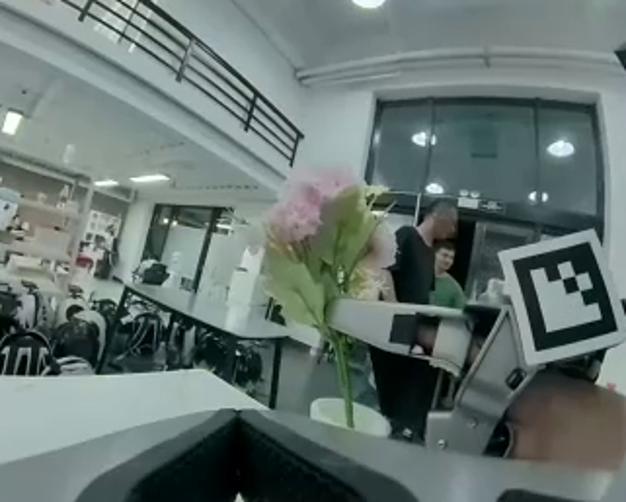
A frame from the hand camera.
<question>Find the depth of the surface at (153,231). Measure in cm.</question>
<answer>about 552.3cm</answer>
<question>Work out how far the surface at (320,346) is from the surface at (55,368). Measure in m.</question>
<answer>about 3.640m</answer>
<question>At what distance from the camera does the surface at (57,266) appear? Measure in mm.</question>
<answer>about 2391mm</answer>
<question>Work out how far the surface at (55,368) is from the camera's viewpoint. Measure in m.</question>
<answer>about 0.883m</answer>
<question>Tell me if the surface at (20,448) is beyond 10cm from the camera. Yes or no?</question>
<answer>yes</answer>
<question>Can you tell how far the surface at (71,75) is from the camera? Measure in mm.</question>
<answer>about 1747mm</answer>
